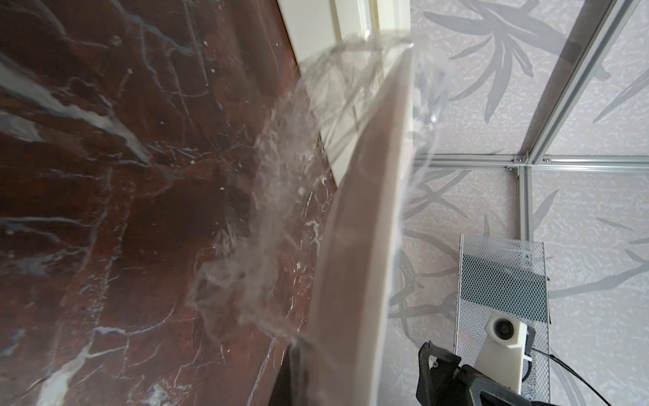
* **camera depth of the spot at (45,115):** 10.6 cm
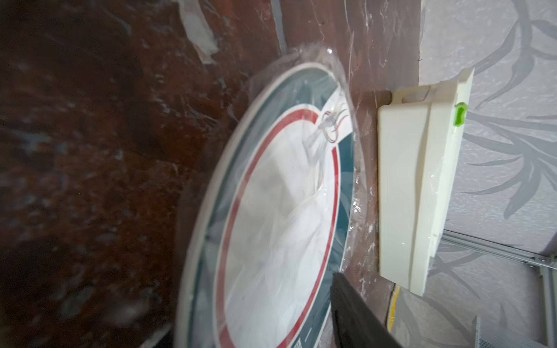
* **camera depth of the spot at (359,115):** 21.4 cm
